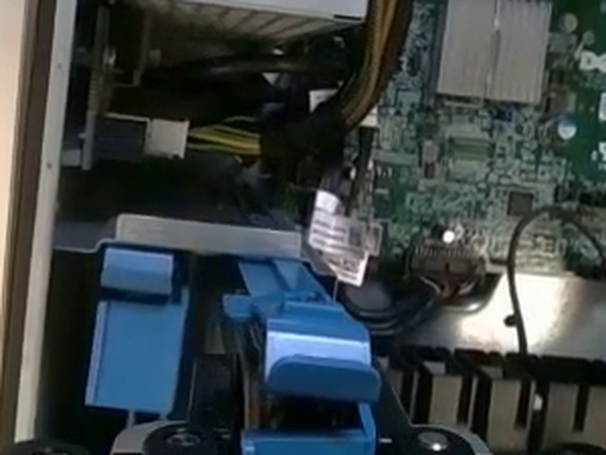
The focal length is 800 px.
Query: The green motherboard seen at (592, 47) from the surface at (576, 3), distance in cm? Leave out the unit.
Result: 2.0
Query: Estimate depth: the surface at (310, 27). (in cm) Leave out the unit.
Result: 20.4
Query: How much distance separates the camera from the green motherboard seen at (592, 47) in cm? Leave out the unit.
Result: 34.3
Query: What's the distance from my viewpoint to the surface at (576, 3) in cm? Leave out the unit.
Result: 33.8
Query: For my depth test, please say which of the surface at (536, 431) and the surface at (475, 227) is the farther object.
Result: surface at (475, 227)
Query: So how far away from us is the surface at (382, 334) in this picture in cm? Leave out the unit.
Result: 33.9
